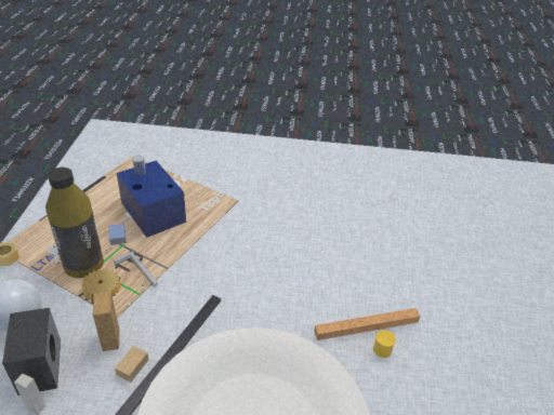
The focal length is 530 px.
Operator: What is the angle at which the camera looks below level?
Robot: 40 degrees
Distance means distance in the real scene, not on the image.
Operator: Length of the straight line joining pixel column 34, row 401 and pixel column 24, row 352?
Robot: 5.5 centimetres
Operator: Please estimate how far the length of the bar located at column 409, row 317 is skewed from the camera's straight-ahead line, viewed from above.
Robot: 74 degrees
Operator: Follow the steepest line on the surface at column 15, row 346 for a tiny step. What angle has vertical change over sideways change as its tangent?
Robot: 0 degrees
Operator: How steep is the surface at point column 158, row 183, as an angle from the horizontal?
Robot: 0 degrees
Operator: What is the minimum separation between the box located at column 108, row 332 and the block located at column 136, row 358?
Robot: 2.0 centimetres
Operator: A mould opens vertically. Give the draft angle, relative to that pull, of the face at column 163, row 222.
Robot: 0 degrees
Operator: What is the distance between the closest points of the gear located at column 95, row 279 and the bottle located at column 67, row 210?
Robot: 0.5 centimetres
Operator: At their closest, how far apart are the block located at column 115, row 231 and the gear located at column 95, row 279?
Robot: 6.0 centimetres
